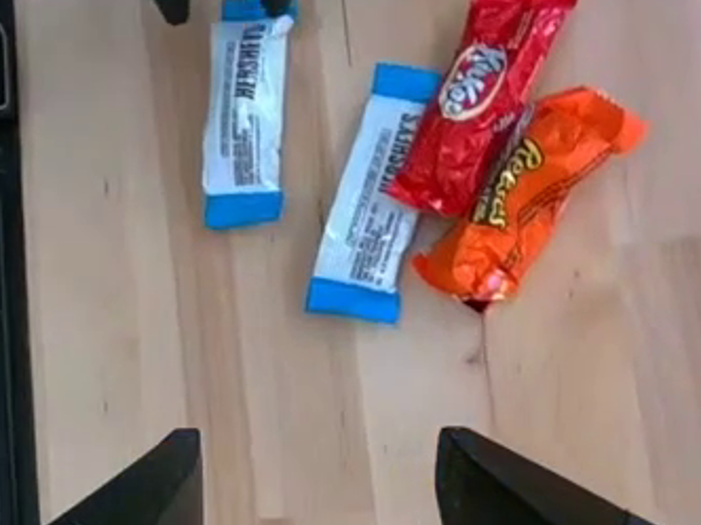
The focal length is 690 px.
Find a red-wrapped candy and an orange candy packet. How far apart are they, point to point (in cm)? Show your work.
Red-wrapped candy: pixel (518, 11), depth: about 23.2 cm
Orange candy packet: pixel (583, 129), depth: about 21.5 cm
Gap across the image: about 4.8 cm
Depth gap = 23.2 - 21.5 = 1.7 cm
Straight-line distance = sqrt(gap across the image^2 + depth gap^2) = sqrt(4.8^2 + 1.7^2) = 5.1 cm
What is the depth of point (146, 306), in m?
0.282
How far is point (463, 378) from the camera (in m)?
0.241
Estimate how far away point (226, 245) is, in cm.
27.3
